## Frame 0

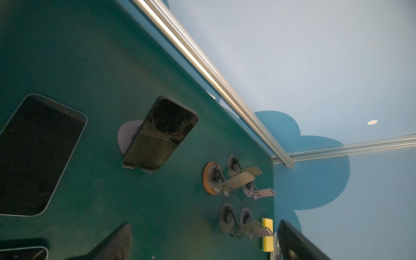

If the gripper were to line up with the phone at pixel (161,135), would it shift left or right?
For the phone at pixel (161,135), it's left.
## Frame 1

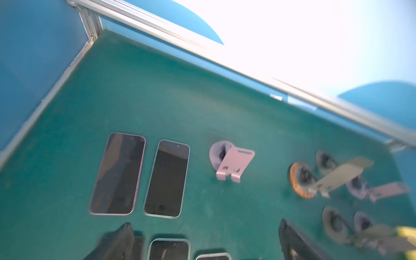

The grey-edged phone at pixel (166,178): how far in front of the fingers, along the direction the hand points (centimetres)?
Approximately 18 centimeters.
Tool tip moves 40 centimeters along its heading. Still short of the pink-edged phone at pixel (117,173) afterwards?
no
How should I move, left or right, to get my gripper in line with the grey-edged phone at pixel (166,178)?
Going by the photo, left.
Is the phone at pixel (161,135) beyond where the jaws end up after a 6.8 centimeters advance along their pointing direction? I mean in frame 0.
yes
